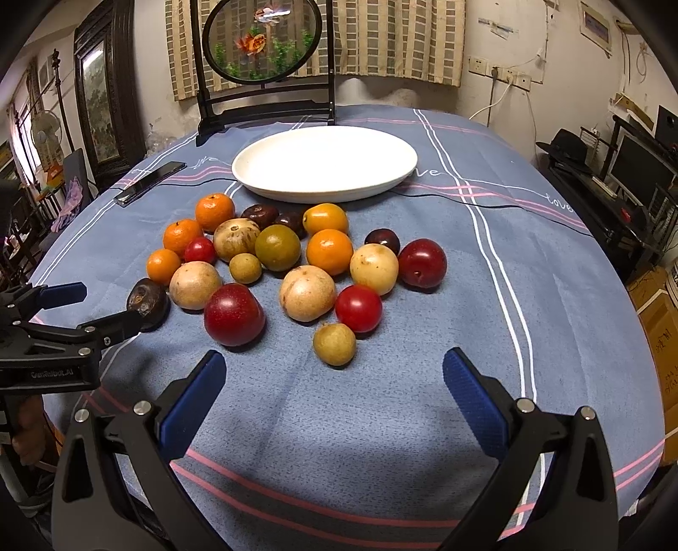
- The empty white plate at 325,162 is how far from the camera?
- About 36.1 centimeters
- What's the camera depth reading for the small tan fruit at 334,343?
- About 14.6 centimeters
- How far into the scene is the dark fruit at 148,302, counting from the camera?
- About 17.3 centimeters
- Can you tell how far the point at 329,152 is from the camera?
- About 38.8 centimeters
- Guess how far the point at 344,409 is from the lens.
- About 13.6 centimeters
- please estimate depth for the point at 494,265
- About 21.6 centimeters
